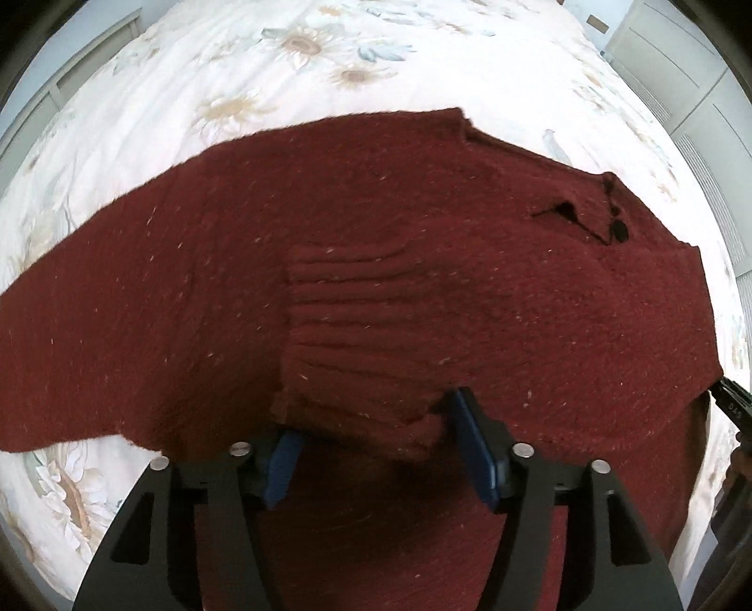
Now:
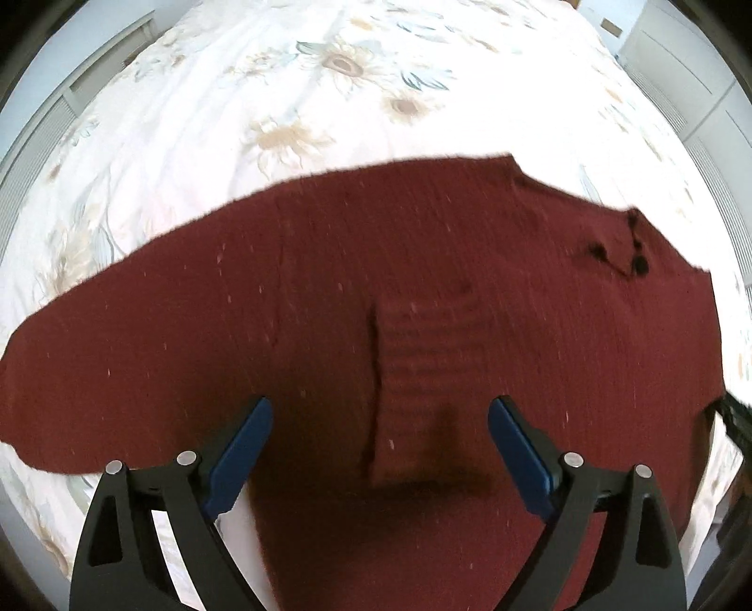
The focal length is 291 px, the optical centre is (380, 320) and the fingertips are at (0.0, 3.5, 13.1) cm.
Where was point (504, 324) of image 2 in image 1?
[443, 276]
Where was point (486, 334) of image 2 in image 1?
[418, 286]
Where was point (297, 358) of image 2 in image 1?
[208, 315]
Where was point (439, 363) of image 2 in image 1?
[357, 315]
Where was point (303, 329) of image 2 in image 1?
[216, 284]
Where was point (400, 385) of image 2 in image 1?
[310, 336]
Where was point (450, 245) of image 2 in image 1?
[383, 197]
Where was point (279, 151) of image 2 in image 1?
[221, 120]
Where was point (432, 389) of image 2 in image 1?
[349, 343]
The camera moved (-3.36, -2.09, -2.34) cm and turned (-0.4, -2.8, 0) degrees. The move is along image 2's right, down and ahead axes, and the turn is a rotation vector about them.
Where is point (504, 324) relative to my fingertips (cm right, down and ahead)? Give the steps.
Match in image 1: (443, 276)
Lens distortion: too large to triangulate
Depth by eye ≈ 14.6 cm
Right of the camera ≈ 6.6 cm
Down from the camera ≈ 0.2 cm
Offset = (right, down, depth) - fingertips = (6.6, 0.2, 14.6) - (0.0, 3.5, 13.1) = (6.6, -3.3, 1.5) cm
If I closed now, would that point be between the fingertips? no
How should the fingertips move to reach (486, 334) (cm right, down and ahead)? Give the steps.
Match in image 1: (418, 286)
Lens distortion: too large to triangulate
Depth by eye ≈ 14.6 cm
Right of the camera ≈ 5.6 cm
Down from the camera ≈ 0.7 cm
Offset = (right, down, depth) - fingertips = (5.6, 0.7, 14.6) - (0.0, 3.5, 13.1) = (5.6, -2.8, 1.5) cm
If I closed now, would that point be between the fingertips? no
